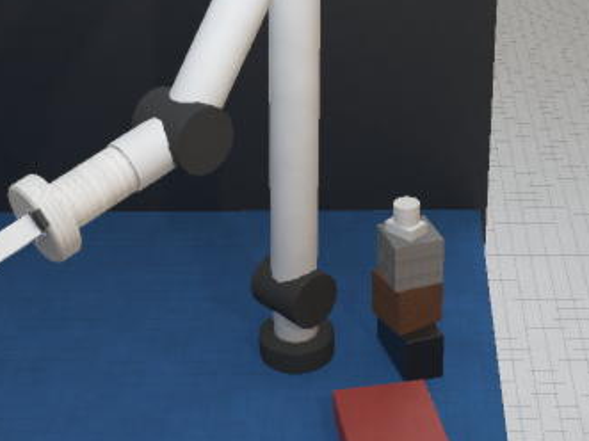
Operator: Can you tell me whether the spot at pixel (298,331) or the spot at pixel (349,269) is closer to the camera?
Robot: The spot at pixel (298,331).
Operator: What is the depth value of the block seen at (410,258)? Use metres. No need to be exact.
Robot: 1.2 meters.
Operator: How far does the camera sit from the cube seen at (406,304)? Use metres. No need to be exact.
Robot: 1.2 meters.
